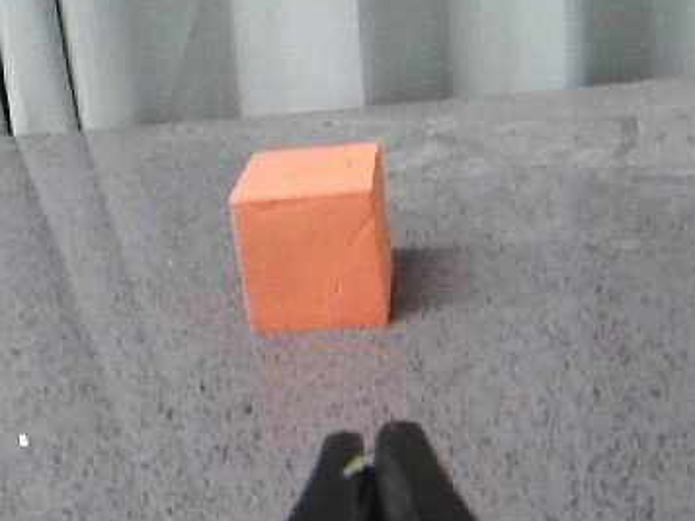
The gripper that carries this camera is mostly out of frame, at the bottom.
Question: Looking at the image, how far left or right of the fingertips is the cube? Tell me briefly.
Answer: That's 30 mm to the left.

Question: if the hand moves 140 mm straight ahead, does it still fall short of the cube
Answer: Yes

